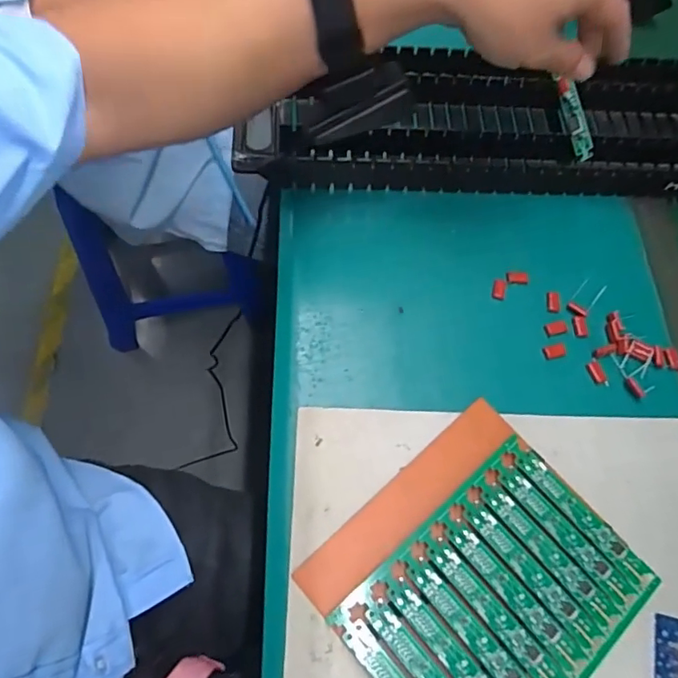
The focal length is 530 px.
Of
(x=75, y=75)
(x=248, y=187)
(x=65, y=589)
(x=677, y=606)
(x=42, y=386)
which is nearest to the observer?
(x=75, y=75)

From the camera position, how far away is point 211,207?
0.71 m

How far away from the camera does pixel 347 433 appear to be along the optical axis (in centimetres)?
35.9

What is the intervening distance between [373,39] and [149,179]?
443mm

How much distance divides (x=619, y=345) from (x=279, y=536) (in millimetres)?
281

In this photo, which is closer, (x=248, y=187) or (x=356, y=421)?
(x=356, y=421)

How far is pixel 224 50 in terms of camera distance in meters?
0.30

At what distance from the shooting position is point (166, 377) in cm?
112.5

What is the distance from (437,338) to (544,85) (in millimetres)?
263

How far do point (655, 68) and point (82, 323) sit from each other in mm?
1098

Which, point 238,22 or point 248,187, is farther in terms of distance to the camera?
point 248,187

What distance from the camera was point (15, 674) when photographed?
0.31m

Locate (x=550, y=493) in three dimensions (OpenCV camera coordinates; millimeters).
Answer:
(137, 99, 339)

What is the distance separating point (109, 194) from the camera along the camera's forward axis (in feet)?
2.18

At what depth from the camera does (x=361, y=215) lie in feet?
1.44

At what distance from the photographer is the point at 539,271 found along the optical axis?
1.383 ft

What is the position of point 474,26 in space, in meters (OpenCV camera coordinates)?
(0.079, -0.181, 0.308)

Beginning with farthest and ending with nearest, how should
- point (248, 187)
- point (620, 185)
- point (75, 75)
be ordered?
point (248, 187) > point (620, 185) > point (75, 75)

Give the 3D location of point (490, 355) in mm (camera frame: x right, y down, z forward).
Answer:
(112, 12, 392)

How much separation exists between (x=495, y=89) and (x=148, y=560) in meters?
0.52

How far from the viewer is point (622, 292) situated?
41.8 centimetres

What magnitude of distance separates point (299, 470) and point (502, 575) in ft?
0.46

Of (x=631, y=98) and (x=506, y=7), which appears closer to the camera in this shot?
(x=506, y=7)
